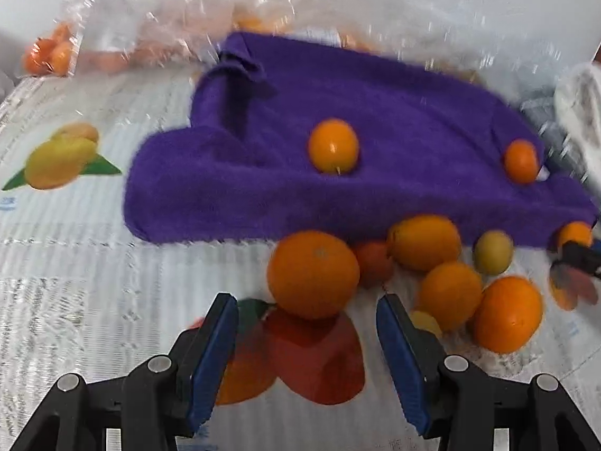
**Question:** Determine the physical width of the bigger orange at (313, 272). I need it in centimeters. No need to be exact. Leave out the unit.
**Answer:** 4

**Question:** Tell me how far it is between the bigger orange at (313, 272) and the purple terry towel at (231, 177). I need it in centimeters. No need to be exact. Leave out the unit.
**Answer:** 5

